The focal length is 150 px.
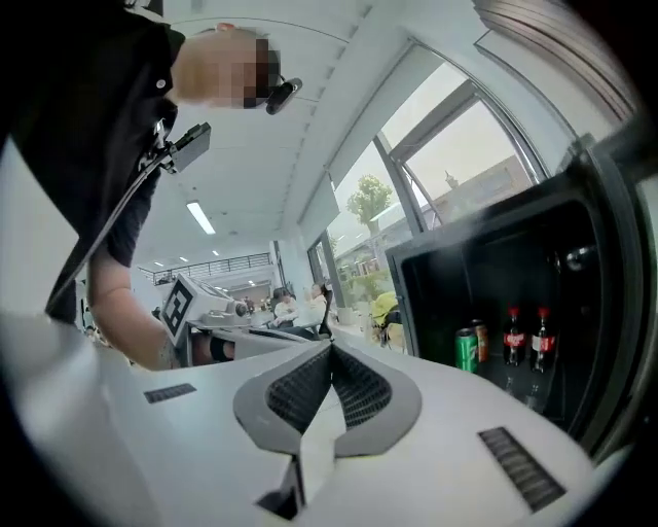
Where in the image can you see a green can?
(468, 349)

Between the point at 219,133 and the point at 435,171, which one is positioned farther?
the point at 219,133

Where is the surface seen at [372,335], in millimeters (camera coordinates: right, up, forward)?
(395, -677, 1341)

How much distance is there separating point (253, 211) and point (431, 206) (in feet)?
10.30

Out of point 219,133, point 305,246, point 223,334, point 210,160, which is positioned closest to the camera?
point 223,334

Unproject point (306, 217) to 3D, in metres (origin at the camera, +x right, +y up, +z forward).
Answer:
(-0.452, 0.867, 2.940)

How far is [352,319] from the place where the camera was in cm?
198.0

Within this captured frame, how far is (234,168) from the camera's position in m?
1.81

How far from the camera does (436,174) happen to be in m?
0.96

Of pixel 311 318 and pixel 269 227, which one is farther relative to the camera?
pixel 269 227

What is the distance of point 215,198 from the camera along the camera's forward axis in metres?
2.19

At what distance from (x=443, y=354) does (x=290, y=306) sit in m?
2.48

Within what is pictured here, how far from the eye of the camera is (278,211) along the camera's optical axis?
3286 mm

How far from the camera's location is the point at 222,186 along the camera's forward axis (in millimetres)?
2029

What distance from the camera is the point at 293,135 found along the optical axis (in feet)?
5.33

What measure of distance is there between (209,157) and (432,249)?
8.171ft

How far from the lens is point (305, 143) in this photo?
1762 millimetres

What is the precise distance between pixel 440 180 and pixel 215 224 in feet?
12.51
